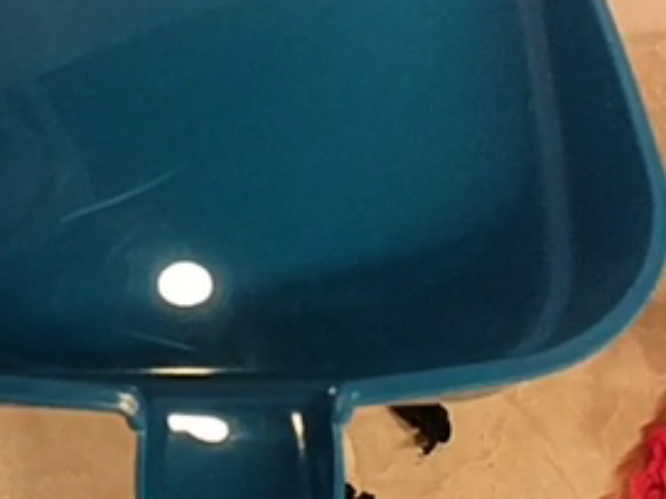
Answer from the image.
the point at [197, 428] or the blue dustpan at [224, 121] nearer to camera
I'd say the point at [197, 428].

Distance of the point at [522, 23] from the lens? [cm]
Close to 13.9 cm.

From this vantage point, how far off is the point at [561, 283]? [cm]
Somewhere near 12.1 cm.

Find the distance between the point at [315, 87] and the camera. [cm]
The point at [315, 87] sits about 12.7 cm away.

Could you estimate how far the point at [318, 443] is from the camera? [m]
Approximately 0.085 m.

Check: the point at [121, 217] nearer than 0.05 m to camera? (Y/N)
N

